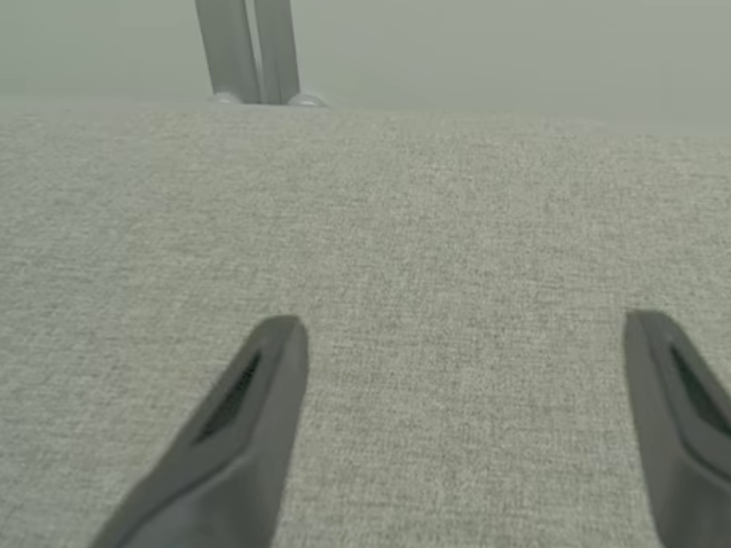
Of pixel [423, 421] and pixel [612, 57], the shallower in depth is pixel [423, 421].
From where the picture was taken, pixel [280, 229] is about 26.2 cm away.
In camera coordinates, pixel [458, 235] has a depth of 25.6 cm.
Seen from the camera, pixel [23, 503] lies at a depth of 17.6 cm.
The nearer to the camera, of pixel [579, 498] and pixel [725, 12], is pixel [579, 498].
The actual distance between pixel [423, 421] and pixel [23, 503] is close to 8.9 cm.
